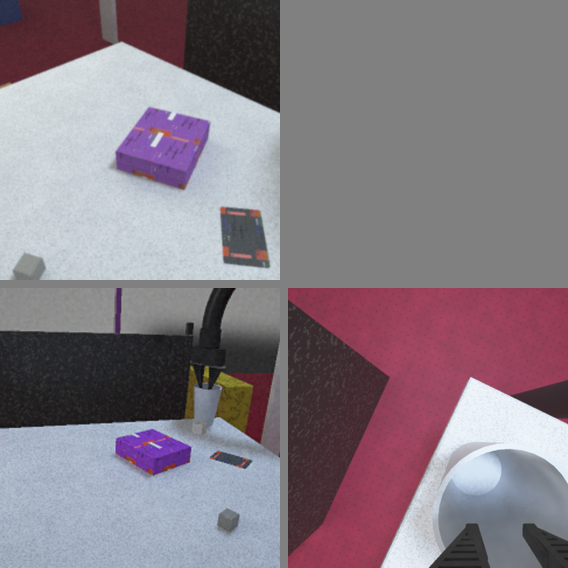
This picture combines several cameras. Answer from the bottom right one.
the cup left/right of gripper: right
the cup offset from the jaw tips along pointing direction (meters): 0.070
